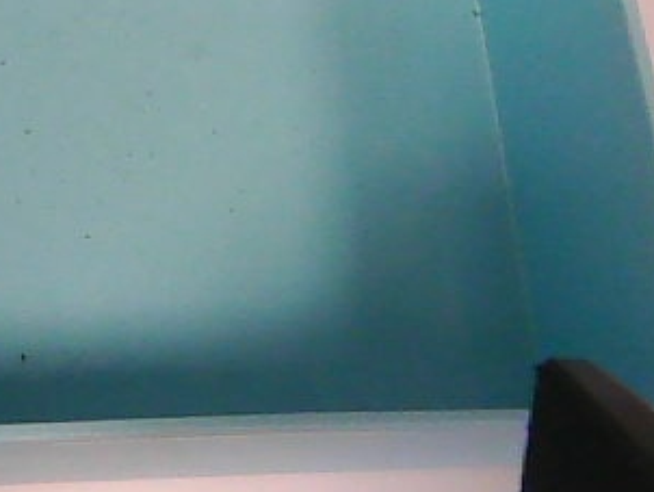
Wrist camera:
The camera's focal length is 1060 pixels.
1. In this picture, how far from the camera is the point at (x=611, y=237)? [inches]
about 12.0 in
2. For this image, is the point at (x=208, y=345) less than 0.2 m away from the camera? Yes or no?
no
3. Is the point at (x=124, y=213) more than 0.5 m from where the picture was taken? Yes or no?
no
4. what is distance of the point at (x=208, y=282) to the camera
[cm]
about 35.4 cm
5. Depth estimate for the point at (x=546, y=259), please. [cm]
about 34.9 cm
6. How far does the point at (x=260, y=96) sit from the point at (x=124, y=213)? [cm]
about 6.7 cm
